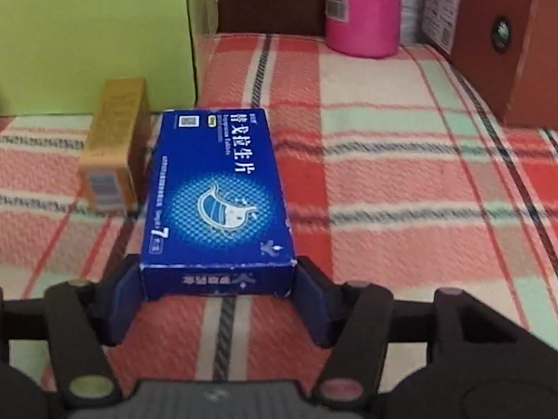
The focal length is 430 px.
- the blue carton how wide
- approx. 4.9 cm
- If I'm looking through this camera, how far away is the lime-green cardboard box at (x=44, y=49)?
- approx. 24.1 cm
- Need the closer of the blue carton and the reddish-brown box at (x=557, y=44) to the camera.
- the blue carton
